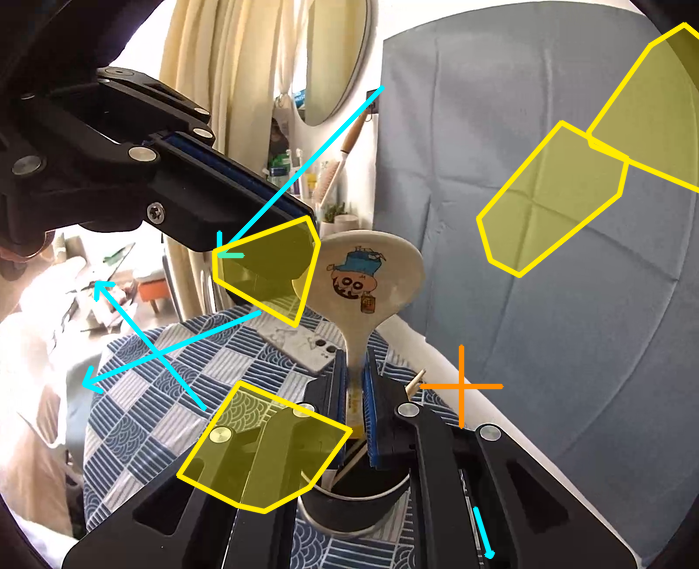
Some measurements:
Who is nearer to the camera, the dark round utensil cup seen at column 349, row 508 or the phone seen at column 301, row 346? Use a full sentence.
Of the two, the dark round utensil cup seen at column 349, row 508 and the phone seen at column 301, row 346, the one nearest the camera is the dark round utensil cup.

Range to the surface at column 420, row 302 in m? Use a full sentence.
The camera is separated from the surface at column 420, row 302 by 0.509 m.

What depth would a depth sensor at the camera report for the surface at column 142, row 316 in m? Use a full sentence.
The camera sees the surface at column 142, row 316 at a depth of 1.571 m.

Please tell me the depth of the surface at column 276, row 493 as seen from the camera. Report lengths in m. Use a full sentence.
Relative to the camera, the surface at column 276, row 493 sits at a depth of 0.048 m.

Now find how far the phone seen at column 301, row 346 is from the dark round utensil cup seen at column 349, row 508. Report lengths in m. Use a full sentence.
The distance of the dark round utensil cup seen at column 349, row 508 from the phone seen at column 301, row 346 is about 0.351 m.

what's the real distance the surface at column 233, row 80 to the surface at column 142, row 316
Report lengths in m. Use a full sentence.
Between the surface at column 233, row 80 and the surface at column 142, row 316, the distance is 1.703 m.

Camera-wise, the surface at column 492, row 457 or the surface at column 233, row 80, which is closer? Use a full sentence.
When the surface at column 492, row 457 and the surface at column 233, row 80 are compared by distance to the camera, the closer is the surface at column 492, row 457.

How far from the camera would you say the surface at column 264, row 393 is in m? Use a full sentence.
The estimated depth of the surface at column 264, row 393 from the camera is 0.388 m.

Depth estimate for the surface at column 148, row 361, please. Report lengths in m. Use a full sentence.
The range from the camera to the surface at column 148, row 361 is 0.402 m.

